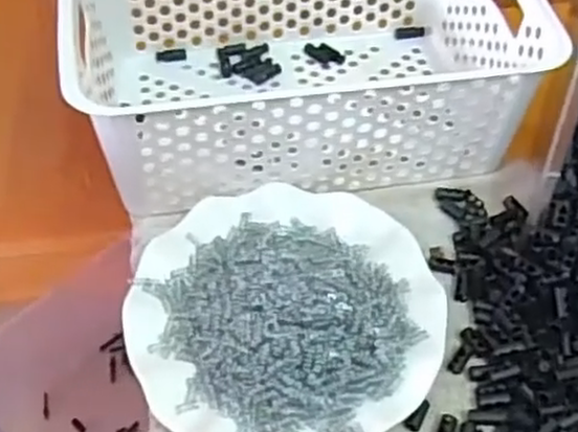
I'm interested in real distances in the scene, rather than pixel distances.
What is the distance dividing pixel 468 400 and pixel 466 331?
4.3 centimetres

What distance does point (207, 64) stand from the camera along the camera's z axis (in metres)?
0.621

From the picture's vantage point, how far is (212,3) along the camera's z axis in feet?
1.984

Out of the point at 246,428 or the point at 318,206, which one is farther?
the point at 318,206

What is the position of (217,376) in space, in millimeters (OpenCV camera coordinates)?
(-40, 89, 426)

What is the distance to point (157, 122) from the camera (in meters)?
0.447

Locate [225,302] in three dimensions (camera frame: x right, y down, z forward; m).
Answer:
(-0.036, 0.050, 0.440)

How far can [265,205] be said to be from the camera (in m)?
0.509

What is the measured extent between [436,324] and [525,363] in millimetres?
55

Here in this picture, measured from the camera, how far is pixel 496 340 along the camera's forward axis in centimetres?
45.6

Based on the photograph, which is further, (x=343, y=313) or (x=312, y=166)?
(x=312, y=166)

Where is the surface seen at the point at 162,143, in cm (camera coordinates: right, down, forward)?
(-7.5, -4.3, 45.9)

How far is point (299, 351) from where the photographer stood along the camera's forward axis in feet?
1.379

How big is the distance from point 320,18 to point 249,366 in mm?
327

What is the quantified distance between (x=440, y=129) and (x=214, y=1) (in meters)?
0.222

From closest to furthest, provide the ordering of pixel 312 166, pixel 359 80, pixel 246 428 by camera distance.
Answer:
pixel 246 428
pixel 312 166
pixel 359 80

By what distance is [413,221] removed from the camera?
521 millimetres

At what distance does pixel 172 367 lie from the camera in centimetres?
43.4

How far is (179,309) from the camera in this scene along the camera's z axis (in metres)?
0.456

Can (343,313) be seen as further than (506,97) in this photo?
No

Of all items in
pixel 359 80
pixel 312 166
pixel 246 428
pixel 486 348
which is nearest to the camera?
pixel 246 428

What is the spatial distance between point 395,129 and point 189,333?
18.2 cm

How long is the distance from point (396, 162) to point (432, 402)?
164 mm
